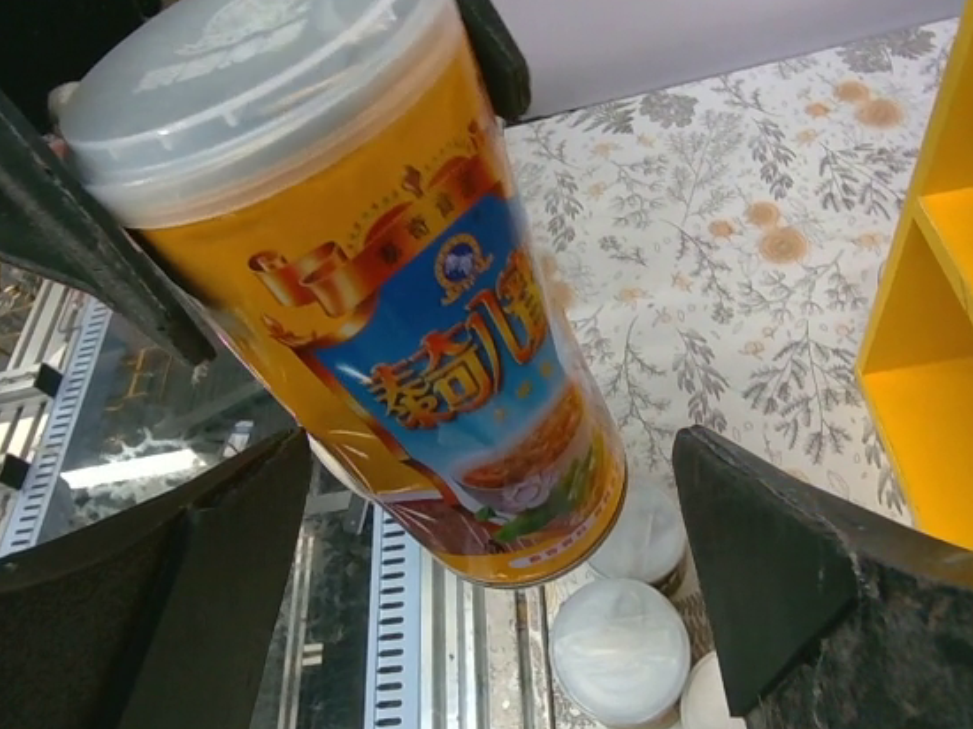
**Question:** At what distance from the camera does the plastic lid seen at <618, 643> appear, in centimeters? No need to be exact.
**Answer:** 37 centimeters

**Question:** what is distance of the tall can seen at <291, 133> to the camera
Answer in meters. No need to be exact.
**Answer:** 0.09 meters

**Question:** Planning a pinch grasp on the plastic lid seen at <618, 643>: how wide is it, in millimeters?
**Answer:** 74 millimeters

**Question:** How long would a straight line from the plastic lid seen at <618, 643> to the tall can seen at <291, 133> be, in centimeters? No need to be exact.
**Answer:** 35 centimeters

